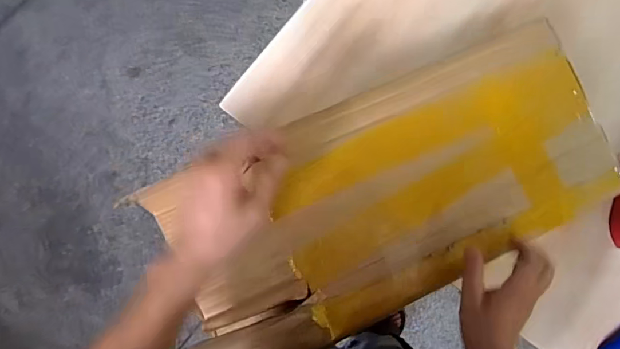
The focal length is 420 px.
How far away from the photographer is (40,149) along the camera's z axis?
1.40m

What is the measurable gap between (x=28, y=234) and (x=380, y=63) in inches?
47.92

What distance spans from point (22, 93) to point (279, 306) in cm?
130.4

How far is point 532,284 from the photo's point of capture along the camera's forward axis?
1.310 feet

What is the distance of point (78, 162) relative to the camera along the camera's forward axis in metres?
1.39

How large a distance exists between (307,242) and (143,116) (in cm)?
109.6

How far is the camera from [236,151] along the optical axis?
39.8cm

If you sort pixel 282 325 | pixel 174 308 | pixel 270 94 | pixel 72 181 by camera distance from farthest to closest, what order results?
1. pixel 72 181
2. pixel 270 94
3. pixel 282 325
4. pixel 174 308

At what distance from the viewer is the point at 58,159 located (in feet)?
4.57

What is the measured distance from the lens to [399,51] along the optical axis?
658 mm

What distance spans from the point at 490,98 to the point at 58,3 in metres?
1.42

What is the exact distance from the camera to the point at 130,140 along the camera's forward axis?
4.617 ft

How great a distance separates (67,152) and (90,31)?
381 millimetres

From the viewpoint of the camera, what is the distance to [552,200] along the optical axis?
0.48 metres

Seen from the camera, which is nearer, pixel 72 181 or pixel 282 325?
pixel 282 325

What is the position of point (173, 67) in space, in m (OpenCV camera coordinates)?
(-0.418, -0.331, 1.444)

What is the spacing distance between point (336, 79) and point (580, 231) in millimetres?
440

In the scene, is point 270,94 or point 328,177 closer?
point 328,177

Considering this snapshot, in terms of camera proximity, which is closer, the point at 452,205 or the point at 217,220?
the point at 217,220

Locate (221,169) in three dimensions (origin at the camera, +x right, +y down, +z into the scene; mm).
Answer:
(-74, -3, 387)

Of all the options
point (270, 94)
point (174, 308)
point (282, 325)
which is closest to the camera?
point (174, 308)

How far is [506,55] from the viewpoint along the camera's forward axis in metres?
0.51

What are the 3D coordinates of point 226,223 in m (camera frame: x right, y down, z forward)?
(-0.071, 0.045, 0.384)
